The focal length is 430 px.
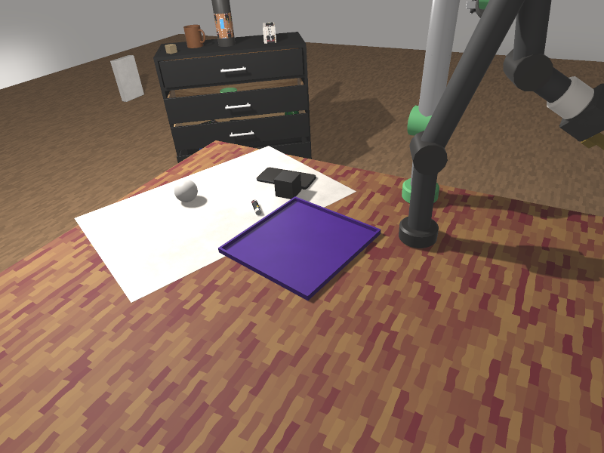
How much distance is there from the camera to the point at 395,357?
663 millimetres

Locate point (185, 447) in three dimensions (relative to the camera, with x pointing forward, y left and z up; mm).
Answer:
(566, 153, -289)

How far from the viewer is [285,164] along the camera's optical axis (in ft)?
3.98

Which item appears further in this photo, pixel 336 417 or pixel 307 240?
pixel 307 240

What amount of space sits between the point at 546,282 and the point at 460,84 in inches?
15.15

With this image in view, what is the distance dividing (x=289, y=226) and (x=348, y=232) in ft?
0.43

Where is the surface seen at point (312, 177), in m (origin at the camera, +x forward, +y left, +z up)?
(1.126, -0.027, 0.127)

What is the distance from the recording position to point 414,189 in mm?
826

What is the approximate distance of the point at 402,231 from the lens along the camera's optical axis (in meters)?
0.88

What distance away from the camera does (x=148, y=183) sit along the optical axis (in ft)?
3.84

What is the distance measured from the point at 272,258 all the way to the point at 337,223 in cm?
17.8

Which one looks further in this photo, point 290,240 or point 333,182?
point 333,182

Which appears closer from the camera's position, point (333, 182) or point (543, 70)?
point (543, 70)

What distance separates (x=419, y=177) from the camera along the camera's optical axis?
80.2cm

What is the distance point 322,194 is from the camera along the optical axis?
1.07m

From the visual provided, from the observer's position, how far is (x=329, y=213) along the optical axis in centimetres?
98.9

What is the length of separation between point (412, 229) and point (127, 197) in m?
0.72

